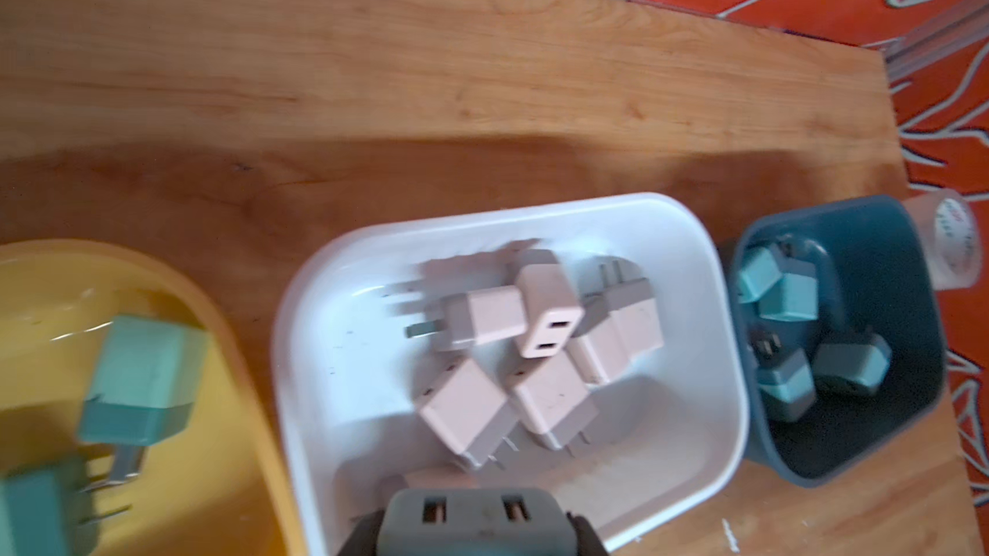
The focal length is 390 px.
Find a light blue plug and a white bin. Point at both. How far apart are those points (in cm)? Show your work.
Light blue plug: pixel (852, 358), depth ≈ 33.1 cm
White bin: pixel (666, 435), depth ≈ 26.1 cm
Offset across the image ≈ 19.8 cm
Depth offset = 33.1 - 26.1 = 7.0 cm
Straight-line distance = √(offset across the image² + depth offset²) = √(19.8² + 7.0²) = 21.0 cm
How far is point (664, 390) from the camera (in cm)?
27.1
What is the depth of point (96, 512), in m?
0.17
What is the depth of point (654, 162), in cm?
31.6
